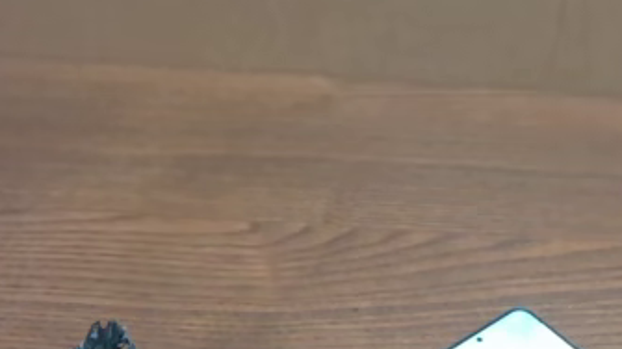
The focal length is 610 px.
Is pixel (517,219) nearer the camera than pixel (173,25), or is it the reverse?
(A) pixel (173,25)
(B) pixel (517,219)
B
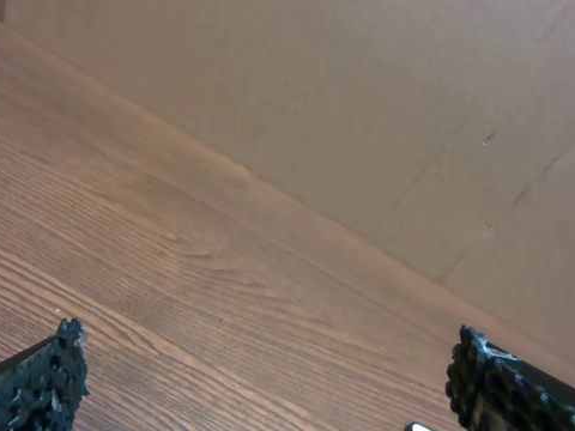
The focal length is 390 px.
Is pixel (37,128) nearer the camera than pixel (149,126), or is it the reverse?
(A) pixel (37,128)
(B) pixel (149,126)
A
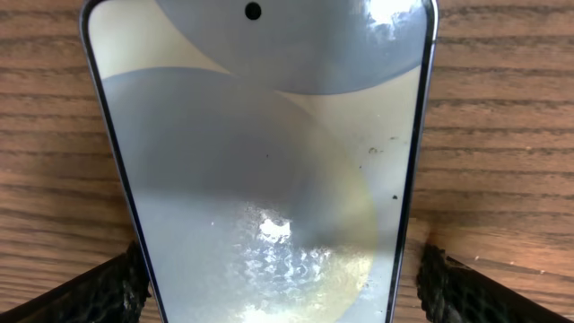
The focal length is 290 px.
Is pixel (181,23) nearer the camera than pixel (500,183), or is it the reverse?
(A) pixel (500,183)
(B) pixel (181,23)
B
